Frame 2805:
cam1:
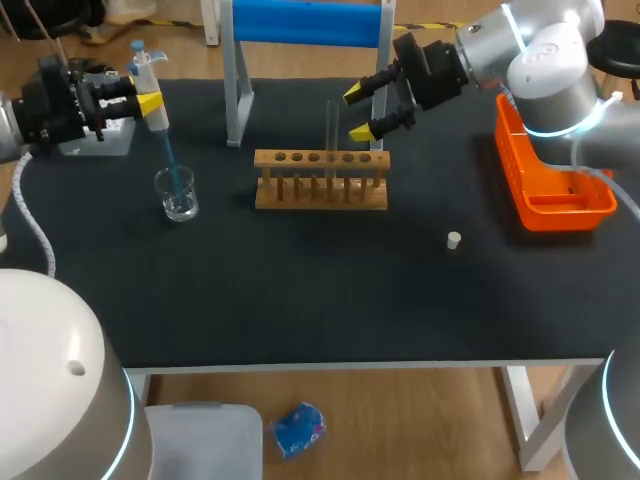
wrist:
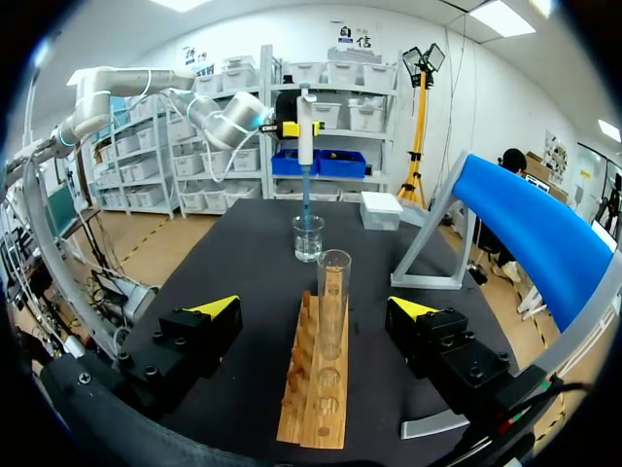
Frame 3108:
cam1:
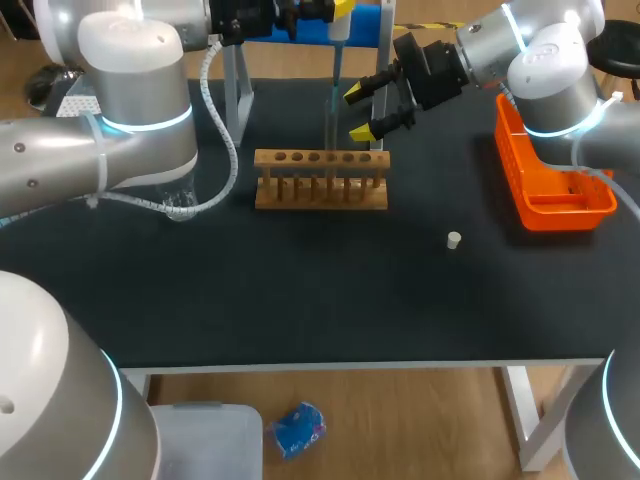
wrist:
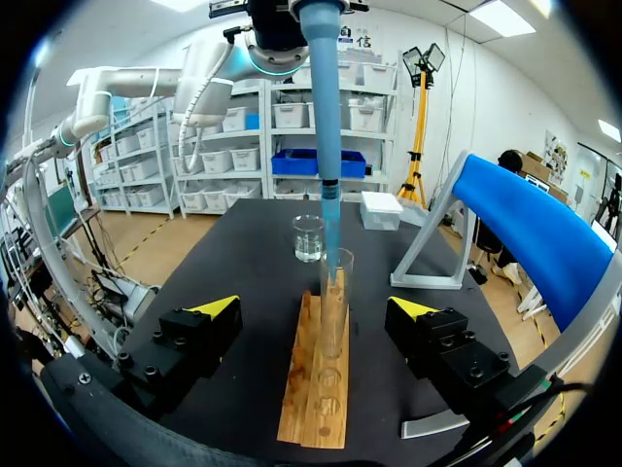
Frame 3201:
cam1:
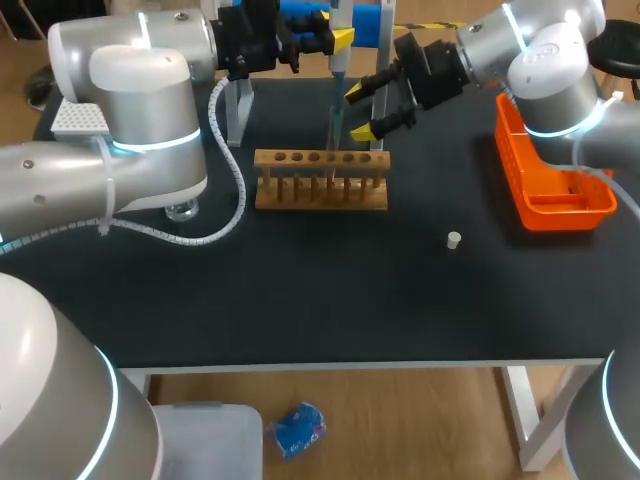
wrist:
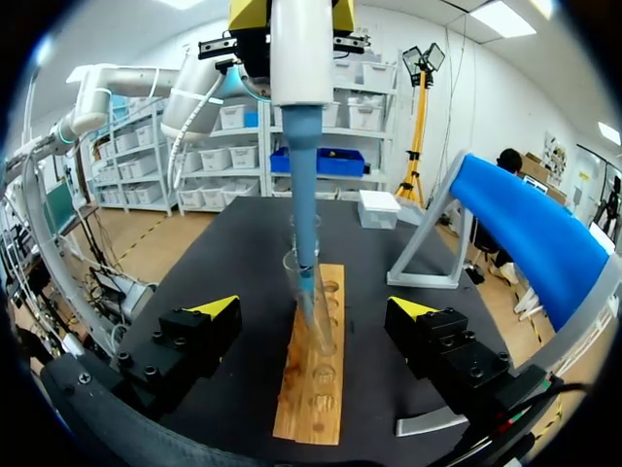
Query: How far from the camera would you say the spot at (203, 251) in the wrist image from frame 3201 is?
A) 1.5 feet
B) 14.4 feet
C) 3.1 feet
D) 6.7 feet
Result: A
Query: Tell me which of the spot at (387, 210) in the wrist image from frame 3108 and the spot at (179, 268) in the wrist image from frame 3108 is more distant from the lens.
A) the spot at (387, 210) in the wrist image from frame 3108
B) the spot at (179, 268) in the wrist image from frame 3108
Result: A
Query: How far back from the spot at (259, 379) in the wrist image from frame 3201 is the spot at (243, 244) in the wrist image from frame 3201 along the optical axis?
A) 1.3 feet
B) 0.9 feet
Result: B
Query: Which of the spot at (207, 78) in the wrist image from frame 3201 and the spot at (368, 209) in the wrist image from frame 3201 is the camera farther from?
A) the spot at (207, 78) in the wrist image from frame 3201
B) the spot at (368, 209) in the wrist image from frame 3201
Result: B
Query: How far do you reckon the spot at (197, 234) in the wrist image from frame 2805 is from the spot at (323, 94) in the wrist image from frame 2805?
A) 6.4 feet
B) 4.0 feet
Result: A
